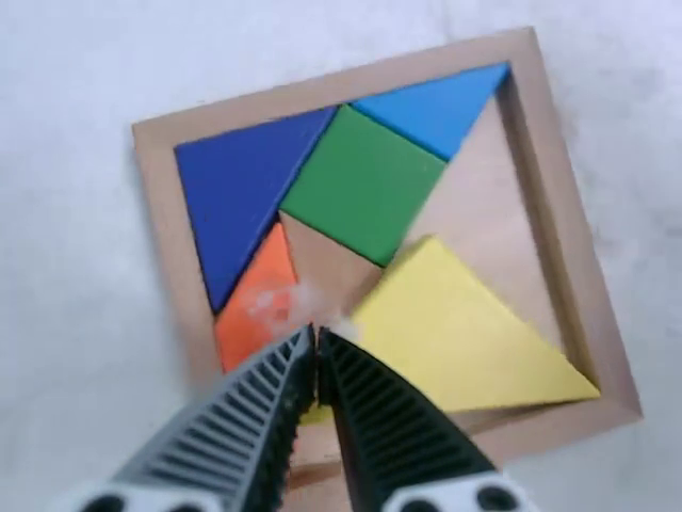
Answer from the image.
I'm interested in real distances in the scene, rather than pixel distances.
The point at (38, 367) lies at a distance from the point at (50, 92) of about 8 cm.
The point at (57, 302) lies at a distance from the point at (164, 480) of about 8 cm.
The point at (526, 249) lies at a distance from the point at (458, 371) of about 4 cm.
